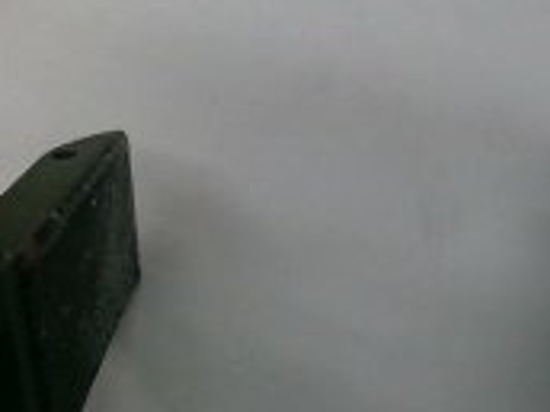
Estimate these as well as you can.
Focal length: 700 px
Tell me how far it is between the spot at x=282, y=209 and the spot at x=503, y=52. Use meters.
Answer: About 0.050 metres.
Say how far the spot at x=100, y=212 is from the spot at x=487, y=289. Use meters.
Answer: About 0.058 metres.
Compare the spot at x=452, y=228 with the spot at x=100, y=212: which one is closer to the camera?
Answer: The spot at x=100, y=212.
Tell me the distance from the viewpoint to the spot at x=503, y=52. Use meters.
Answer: About 0.121 metres.
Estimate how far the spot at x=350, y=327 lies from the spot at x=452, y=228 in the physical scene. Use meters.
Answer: About 0.023 metres.
